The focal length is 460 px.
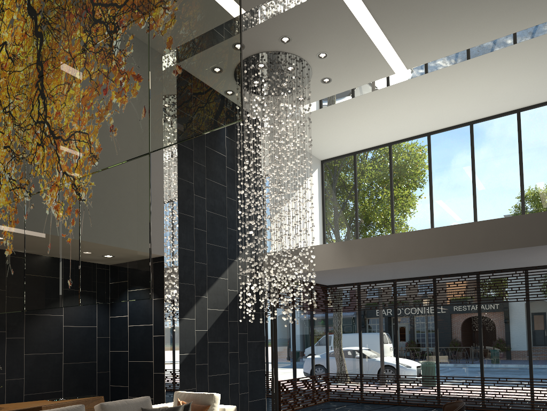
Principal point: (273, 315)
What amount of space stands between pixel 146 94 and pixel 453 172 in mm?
9279

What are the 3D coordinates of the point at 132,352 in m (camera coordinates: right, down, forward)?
(-2.24, 0.57, 7.31)

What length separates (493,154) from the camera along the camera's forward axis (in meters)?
9.31

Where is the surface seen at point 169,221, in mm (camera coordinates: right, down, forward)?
(-1602, -1463, 7102)

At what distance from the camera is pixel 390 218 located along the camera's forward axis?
10.5m

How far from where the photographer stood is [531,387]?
8751 mm

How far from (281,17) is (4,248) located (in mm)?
5700

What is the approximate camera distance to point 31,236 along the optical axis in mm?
2236

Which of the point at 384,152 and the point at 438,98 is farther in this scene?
the point at 384,152

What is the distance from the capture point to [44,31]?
223 cm

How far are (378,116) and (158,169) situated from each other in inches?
190

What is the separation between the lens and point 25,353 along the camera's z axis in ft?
21.2

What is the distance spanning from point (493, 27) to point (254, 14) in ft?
11.3

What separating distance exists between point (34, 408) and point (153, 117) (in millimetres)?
5146

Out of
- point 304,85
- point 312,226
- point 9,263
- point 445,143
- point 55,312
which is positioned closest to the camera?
point 9,263

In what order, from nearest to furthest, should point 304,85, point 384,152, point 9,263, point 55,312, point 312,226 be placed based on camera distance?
point 9,263
point 55,312
point 312,226
point 304,85
point 384,152

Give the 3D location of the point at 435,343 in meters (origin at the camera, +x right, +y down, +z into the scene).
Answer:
(3.45, 0.58, 9.80)

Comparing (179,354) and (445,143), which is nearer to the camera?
(179,354)

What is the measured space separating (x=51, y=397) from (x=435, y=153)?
348 inches

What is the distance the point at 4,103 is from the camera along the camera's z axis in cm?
243

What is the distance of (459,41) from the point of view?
6962 millimetres

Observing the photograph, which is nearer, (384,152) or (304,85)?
(304,85)

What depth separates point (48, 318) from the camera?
676 centimetres
